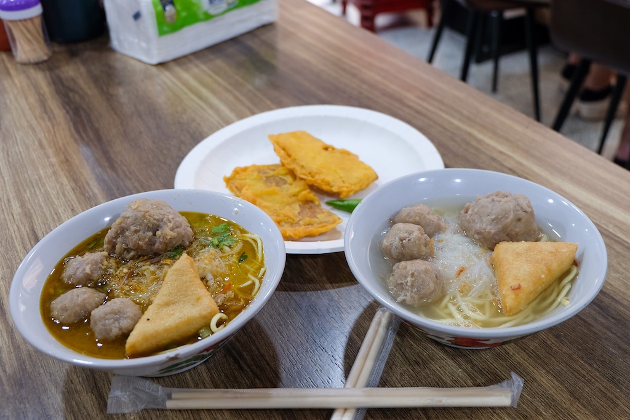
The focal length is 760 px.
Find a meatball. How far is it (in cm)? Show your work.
Pixel: (147, 230)
Opposite edges: (105, 238), (187, 222)
Apparent size = sqrt((187 - 105)^2 + (238 - 222)^2) = 84 px
Actual size: about 5.3 cm
Distance from the camera = focal length * actual size / apparent size = 760 * 5.3 / 84 = 48.0 cm
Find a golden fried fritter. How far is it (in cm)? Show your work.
Pixel: (282, 200)
Opposite edges: (234, 169), (331, 229)
Apparent size = sqrt((331 - 234)^2 + (229 - 169)^2) = 114 px
Actual size: about 9.0 cm
Distance from the camera = focal length * actual size / apparent size = 760 * 9.0 / 114 = 60.0 cm
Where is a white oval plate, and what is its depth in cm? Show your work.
Pixel: (325, 126)
Opposite edges: (180, 163), (435, 149)
Apparent size = sqrt((435 - 180)^2 + (163 - 149)^2) = 255 px
Actual size: about 22.6 cm
Distance from the camera = focal length * actual size / apparent size = 760 * 22.6 / 255 = 67.4 cm
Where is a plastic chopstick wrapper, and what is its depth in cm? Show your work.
Pixel: (318, 396)
Opposite edges: (107, 402), (520, 380)
Apparent size = sqrt((520 - 107)^2 + (402 - 380)^2) = 414 px
Actual size: about 23.8 cm
Distance from the camera = focal length * actual size / apparent size = 760 * 23.8 / 414 = 43.7 cm
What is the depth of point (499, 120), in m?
0.703
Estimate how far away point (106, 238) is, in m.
0.484
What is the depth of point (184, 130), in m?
0.706
